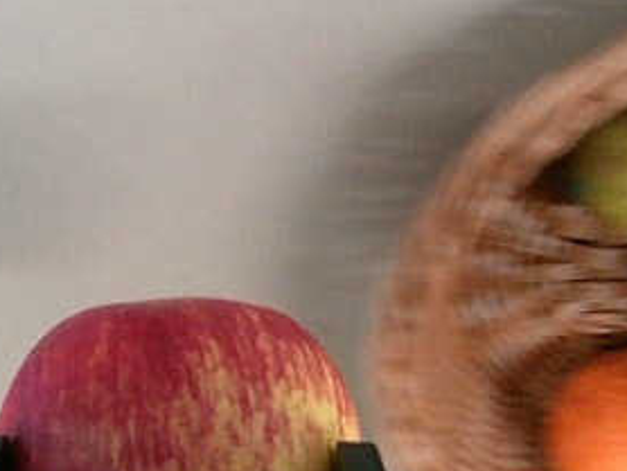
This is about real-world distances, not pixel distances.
the spot at (246, 370) to the spot at (5, 436) dist: 4.5 cm
depth to the spot at (371, 456): 15.3 cm
Euclidean distance the spot at (382, 280) to the spot at (413, 269): 7.9 cm
the spot at (246, 370) distance from lens: 15.2 cm
foreground pick, the spot at (413, 269) vs the spot at (382, 280): the spot at (413, 269)
the spot at (289, 429) distance from viewpoint: 14.9 cm
